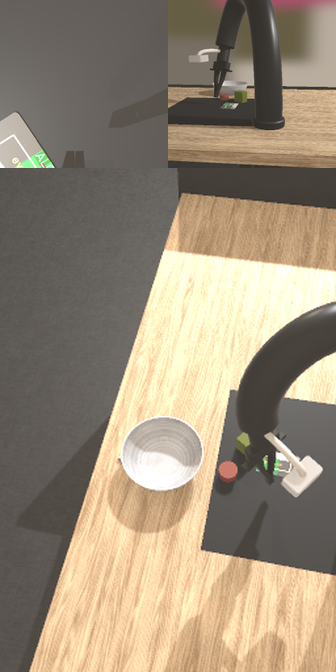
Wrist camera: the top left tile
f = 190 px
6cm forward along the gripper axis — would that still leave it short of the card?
no

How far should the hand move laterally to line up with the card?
6.0cm left

